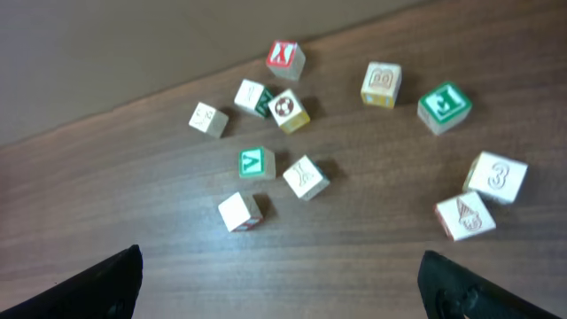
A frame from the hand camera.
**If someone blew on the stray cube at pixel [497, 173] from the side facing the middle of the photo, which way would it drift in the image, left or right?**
right

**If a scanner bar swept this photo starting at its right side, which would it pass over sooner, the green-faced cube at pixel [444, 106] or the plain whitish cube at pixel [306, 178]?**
the green-faced cube

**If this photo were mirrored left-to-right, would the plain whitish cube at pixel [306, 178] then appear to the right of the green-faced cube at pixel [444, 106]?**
yes

